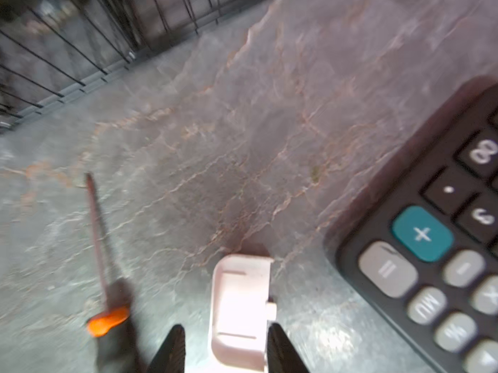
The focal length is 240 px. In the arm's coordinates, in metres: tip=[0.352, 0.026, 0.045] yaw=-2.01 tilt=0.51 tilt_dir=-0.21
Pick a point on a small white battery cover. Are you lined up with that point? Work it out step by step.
Small white battery cover: pixel (240, 313)
Where the gripper would land: (227, 307)
Error right in the picture ≈ 0.007 m
Error up in the picture ≈ -0.002 m
Picture right, in the arm's axes = (cos(yaw), sin(yaw)) = (cos(-2.01), sin(-2.01)) = (-0.425, -0.905)
Picture up, in the arm's axes = (-sin(yaw), cos(yaw)) = (0.905, -0.425)
Move = error right × picture right + error up × picture up = 0.007 × (-0.425, -0.905) + (-0.002) × (0.905, -0.425) = (-0.005, -0.005) m
New position = tip + move = (0.352, 0.026) + (-0.005, -0.005) = (0.347, 0.021) m
Length of the move = √((-0.005)² + (-0.005)²) = 0.007 m
Lined up (within 0.02 m)? 0.007 < 0.02, so yes
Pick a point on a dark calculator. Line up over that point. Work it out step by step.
Dark calculator: pixel (478, 261)
Where the gripper would land: (227, 307)
Error right in the picture ≈ 0.110 m
Error up in the picture ≈ 0.027 m
Picture right, in the arm's axes = (cos(yaw), sin(yaw)) = (cos(-2.01), sin(-2.01)) = (-0.425, -0.905)
Picture up, in the arm's axes = (-sin(yaw), cos(yaw)) = (0.905, -0.425)
Move = error right × picture right + error up × picture up = 0.110 × (-0.425, -0.905) + 0.027 × (0.905, -0.425) = (-0.022, -0.111) m
New position = tip + move = (0.352, 0.026) + (-0.022, -0.111) = (0.330, -0.085) m
Length of the move = √((-0.022)² + (-0.111)²) = 0.113 m
Lined up before moving (within 0.02 m)? 0.113 ≥ 0.02, so no
